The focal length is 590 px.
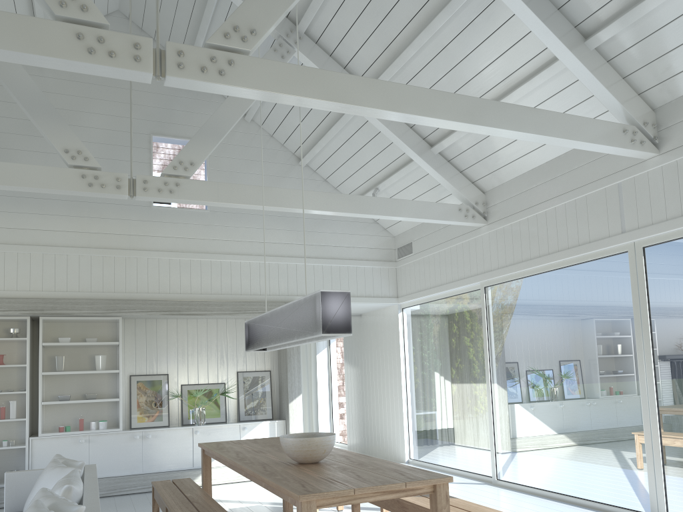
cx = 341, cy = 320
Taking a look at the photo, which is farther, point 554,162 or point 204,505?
point 554,162

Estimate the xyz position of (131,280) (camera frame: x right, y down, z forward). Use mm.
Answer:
(-2698, -517, 7563)

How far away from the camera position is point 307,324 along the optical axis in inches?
149

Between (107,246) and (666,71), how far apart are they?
6.32m

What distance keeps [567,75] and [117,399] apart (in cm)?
616

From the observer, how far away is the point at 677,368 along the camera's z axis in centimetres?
479

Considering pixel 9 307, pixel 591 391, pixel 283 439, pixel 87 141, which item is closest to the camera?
pixel 283 439

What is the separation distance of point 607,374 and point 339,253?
14.5 feet

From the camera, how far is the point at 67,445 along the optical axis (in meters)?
7.13

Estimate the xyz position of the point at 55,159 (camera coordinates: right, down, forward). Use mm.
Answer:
(-3574, -2021, 7353)

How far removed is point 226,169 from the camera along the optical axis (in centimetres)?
821

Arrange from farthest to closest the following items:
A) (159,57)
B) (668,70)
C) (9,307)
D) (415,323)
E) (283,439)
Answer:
1. (415,323)
2. (9,307)
3. (668,70)
4. (283,439)
5. (159,57)

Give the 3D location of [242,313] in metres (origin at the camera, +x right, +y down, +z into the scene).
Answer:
(-1.35, -0.10, 8.00)

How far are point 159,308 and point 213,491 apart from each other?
7.92 ft

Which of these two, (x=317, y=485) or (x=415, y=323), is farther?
(x=415, y=323)

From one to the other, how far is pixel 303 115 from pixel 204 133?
2.25m

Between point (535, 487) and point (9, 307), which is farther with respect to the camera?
point (9, 307)

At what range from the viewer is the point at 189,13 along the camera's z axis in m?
7.13

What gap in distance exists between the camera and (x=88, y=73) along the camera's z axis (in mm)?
3287

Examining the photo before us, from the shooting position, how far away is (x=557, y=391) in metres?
6.01

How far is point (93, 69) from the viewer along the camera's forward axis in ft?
10.6

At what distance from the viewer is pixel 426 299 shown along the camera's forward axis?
27.6 ft

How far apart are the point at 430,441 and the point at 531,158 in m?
4.10
